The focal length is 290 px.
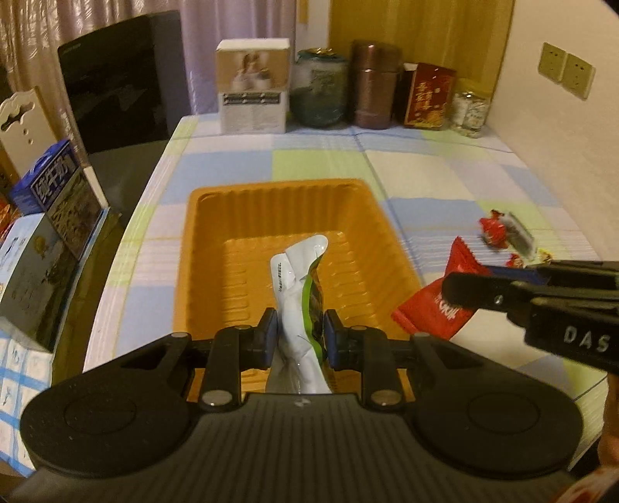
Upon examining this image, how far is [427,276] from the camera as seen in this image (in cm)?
32.9

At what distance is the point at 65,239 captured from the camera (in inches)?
22.44

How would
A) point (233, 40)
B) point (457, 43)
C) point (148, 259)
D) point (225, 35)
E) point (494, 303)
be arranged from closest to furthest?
point (494, 303) < point (148, 259) < point (233, 40) < point (457, 43) < point (225, 35)

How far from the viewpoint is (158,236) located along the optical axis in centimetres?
35.1

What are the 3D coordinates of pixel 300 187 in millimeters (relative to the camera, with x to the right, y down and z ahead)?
(-1, -66, 331)

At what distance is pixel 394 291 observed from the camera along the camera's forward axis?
26.4cm

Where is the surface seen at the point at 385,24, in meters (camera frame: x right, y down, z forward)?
(0.192, -0.498, 0.493)

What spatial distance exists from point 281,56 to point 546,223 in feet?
1.933

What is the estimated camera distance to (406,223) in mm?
392

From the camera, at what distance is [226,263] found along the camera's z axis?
32.7cm

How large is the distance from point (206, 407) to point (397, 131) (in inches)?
25.77

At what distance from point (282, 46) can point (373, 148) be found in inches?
10.30

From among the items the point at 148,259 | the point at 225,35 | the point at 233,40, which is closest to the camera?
the point at 148,259

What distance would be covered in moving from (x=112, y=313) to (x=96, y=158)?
0.709 metres

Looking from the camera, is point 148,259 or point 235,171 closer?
point 148,259

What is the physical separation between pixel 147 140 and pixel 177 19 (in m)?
0.412

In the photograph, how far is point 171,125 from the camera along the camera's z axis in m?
0.716

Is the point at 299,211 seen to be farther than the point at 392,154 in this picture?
No

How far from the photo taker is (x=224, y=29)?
99.9 cm

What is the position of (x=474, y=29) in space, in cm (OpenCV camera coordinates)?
(44.4, -55.0, 47.9)

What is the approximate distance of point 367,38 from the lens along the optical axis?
0.520m

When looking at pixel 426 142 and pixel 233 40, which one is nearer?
pixel 233 40

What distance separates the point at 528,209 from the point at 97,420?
63.2cm
